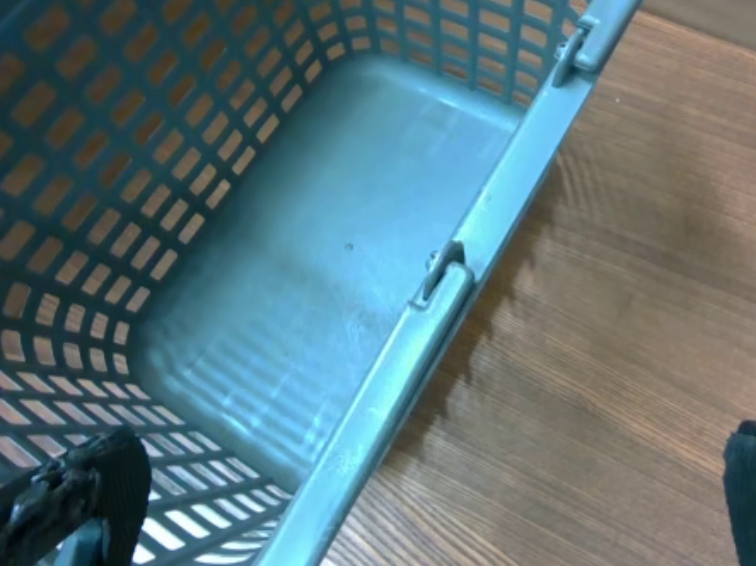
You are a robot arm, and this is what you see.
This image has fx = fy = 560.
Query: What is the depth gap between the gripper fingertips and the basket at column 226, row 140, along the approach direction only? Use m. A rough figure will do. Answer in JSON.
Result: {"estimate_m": 0.37}
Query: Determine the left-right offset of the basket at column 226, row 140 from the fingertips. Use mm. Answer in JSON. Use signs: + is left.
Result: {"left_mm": 173}
